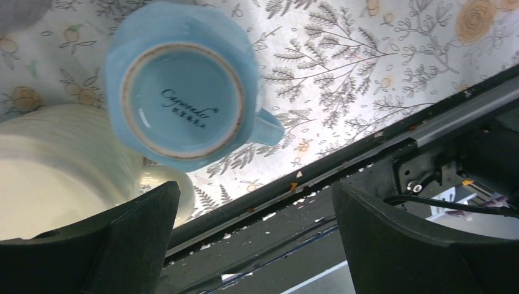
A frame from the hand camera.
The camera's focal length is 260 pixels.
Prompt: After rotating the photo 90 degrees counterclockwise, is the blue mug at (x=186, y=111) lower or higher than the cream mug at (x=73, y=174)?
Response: Higher.

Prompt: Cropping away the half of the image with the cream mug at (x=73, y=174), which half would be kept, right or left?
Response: Right.

